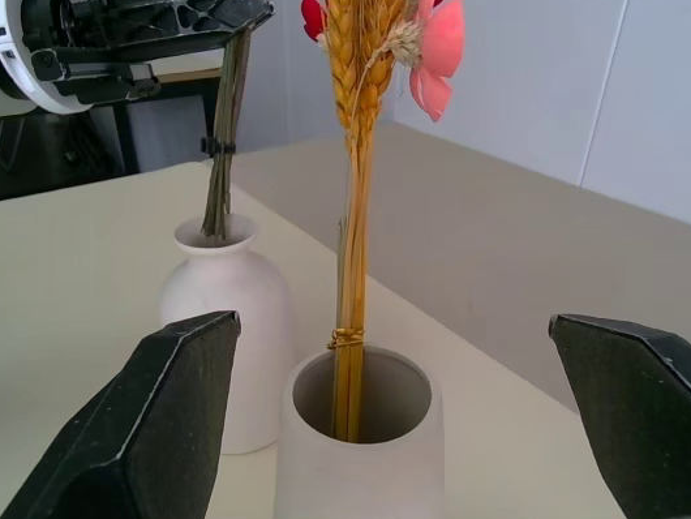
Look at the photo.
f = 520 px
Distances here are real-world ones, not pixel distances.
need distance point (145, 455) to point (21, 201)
roughly 73.1cm
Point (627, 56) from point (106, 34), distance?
Best guess: 58.2cm.
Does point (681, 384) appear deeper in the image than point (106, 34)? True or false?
false
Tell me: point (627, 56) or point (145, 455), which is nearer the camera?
It looks like point (145, 455) is nearer.
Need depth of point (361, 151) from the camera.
The camera is 17.0cm from point (361, 151).
